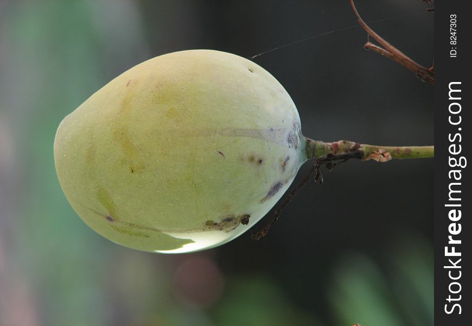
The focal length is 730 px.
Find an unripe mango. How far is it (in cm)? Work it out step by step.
Location: (180, 152)
Endpoints: (61, 185), (299, 119)
Size in pixels = sqrt((299 - 61)^2 + (185 - 119)^2) = 247 px
Physical size ≈ 9.5 cm
Distance from the camera = focal length * physical size / size in pixels = 730 * 9.5 / 247 = 28.1 cm
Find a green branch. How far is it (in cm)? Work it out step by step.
Location: (367, 150)
Endpoints: (306, 148), (434, 153)
Size in pixels = sqrt((434 - 306)^2 + (153 - 148)^2) = 128 px
Physical size ≈ 5.2 cm
Distance from the camera = focal length * physical size / size in pixels = 730 * 5.2 / 128 = 29.7 cm
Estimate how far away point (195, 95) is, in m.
0.273
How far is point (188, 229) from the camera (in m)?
0.285
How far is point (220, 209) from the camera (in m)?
0.281
